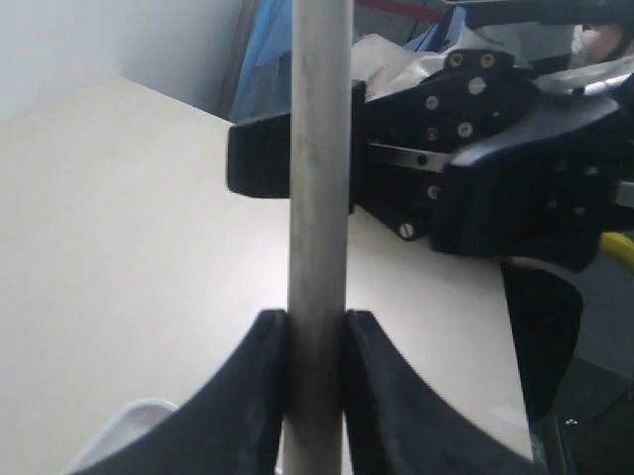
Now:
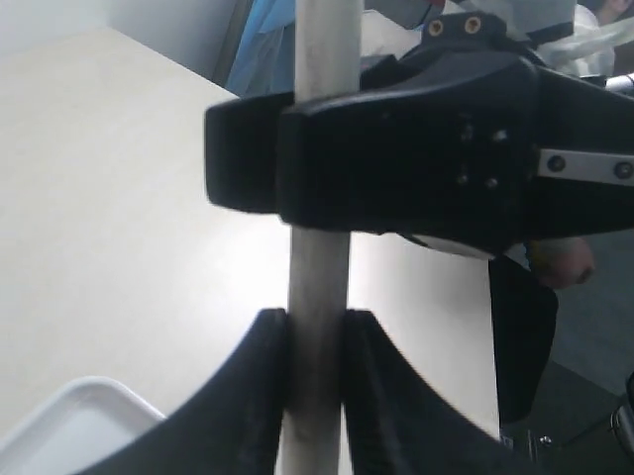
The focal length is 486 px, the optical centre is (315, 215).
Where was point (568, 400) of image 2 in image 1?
[597, 396]
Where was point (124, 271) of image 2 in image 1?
[161, 301]
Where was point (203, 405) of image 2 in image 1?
on the gripper
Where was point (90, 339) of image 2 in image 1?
[139, 366]
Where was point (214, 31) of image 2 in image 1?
[215, 69]
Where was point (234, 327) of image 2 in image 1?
hidden
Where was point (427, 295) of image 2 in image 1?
[444, 299]
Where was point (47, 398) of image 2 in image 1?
[107, 421]
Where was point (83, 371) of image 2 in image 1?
[136, 395]
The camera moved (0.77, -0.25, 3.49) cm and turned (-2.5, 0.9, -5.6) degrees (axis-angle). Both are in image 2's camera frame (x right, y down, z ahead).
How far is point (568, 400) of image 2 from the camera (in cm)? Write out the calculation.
Same point in image 1: (597, 396)
Lens distortion: small
Corrected for the turn = (597, 396) rotated by (2.5, -0.9, 5.6) degrees = (565, 396)
Disparity in y = 396 - 400 = -4 px, too small to triangulate
Estimated depth: about 186.4 cm
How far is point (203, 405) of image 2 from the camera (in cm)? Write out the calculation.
Same point in image 1: it moves with the camera, so can't triangulate
Estimated depth: about 7.6 cm
